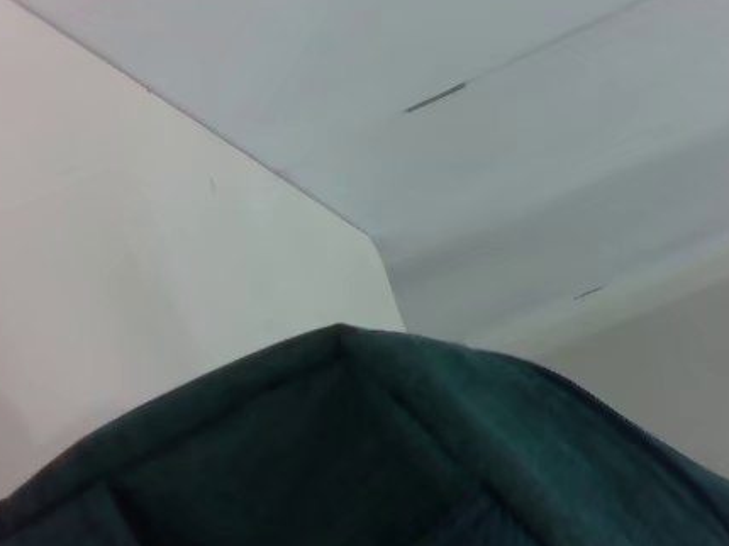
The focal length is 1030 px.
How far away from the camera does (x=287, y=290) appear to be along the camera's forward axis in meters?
0.666

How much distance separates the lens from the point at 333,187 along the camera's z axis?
77.6 cm

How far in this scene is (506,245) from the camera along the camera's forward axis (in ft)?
3.376

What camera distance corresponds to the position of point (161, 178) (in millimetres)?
551

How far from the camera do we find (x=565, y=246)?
108.5cm

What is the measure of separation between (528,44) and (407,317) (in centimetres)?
57.5

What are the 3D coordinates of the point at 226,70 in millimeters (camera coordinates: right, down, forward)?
(-75, -111, 580)

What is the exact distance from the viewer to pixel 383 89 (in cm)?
64.8

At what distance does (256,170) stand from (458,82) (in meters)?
0.145

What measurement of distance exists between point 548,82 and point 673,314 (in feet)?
2.917

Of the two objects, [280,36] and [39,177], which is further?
[280,36]

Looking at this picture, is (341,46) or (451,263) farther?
(451,263)

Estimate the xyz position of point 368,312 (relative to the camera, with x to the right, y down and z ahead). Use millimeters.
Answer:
(3, 32, 824)

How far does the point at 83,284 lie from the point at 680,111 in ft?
1.786

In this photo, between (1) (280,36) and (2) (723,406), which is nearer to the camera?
(1) (280,36)

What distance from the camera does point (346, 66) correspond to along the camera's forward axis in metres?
0.610

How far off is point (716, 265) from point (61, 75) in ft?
3.590

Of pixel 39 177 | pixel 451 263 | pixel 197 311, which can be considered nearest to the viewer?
pixel 39 177

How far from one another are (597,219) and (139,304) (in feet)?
2.147

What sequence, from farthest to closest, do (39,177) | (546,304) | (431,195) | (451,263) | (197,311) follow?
(546,304) > (451,263) > (431,195) > (197,311) > (39,177)

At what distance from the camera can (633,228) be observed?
1.097 metres

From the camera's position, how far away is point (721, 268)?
142.5cm

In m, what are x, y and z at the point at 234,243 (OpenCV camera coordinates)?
(-0.076, -0.017, 0.611)
